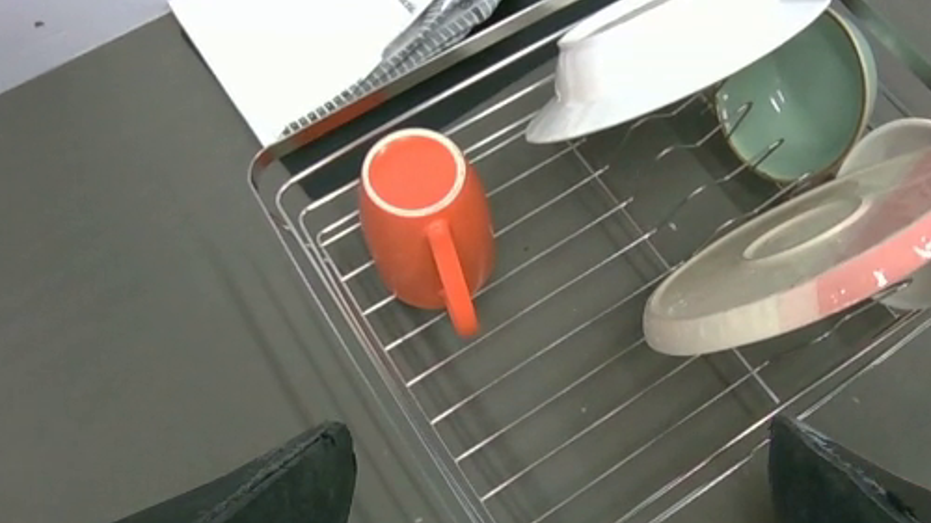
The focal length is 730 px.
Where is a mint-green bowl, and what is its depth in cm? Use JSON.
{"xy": [810, 92], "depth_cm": 48.3}
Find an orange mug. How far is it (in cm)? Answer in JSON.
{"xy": [425, 211], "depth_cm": 39.9}
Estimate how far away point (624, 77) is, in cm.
41.1
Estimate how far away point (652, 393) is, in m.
0.498
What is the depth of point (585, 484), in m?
0.476
